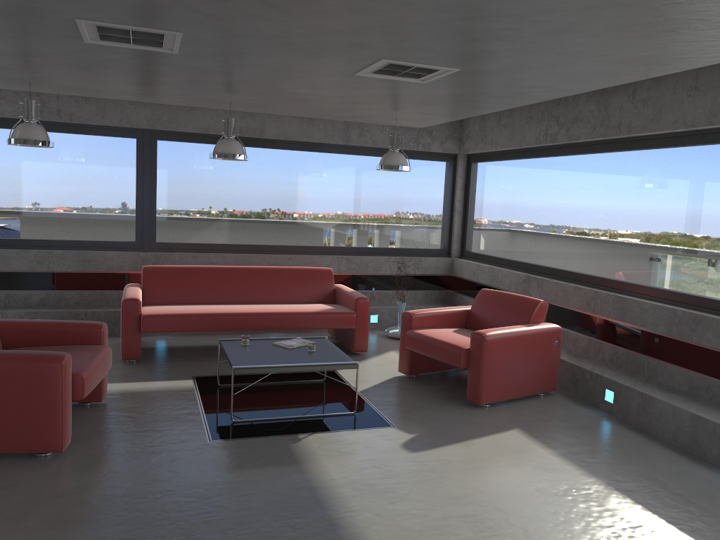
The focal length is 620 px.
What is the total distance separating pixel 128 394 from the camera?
5306mm

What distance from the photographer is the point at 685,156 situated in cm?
541

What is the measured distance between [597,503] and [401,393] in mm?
2232

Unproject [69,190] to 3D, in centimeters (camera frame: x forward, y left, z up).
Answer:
(744, 347, 94)

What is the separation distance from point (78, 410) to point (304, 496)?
7.31 ft

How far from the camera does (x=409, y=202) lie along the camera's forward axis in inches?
350

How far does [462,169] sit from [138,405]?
223 inches

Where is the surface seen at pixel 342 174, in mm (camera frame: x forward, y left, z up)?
(8507, 235, 1300)

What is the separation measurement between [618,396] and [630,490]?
1512 mm

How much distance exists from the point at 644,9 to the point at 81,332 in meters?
4.34

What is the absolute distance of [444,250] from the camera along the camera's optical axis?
29.8 feet

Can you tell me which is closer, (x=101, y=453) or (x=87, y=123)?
(x=101, y=453)

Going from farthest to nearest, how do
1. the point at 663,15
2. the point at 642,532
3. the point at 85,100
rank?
the point at 85,100
the point at 642,532
the point at 663,15

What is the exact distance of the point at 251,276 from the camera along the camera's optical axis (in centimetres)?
730

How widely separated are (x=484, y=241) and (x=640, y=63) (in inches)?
193

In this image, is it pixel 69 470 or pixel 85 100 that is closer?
pixel 69 470

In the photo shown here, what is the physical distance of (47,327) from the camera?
4.82 m

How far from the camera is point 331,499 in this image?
11.9 ft

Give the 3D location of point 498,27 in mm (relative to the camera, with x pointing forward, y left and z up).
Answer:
(3151, -702, 1224)

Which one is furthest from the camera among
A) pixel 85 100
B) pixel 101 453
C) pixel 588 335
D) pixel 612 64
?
pixel 85 100

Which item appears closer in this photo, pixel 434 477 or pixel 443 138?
pixel 434 477

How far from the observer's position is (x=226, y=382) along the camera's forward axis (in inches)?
227

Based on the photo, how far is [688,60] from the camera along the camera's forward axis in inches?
143
